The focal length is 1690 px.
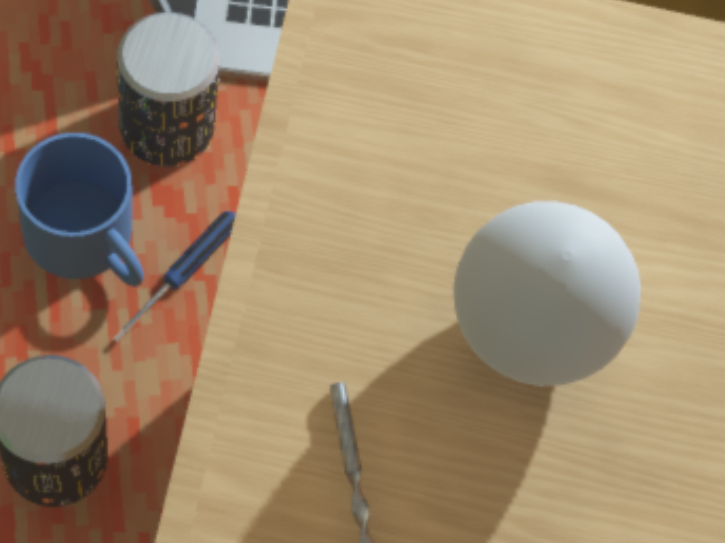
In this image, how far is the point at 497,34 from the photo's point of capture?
75.2 centimetres

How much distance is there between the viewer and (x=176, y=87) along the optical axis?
3.910ft

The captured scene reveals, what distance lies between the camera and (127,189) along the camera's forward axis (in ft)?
3.914

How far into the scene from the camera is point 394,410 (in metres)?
0.676

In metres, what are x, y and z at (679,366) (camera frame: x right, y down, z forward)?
(0.128, 0.038, 0.698)

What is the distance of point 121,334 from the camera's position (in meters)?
1.219

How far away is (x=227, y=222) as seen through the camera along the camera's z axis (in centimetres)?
125.9

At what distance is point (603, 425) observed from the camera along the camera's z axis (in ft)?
2.244

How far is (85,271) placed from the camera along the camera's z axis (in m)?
1.232

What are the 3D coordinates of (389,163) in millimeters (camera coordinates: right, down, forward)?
(12, -46, 720)

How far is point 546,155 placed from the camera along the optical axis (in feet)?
2.397
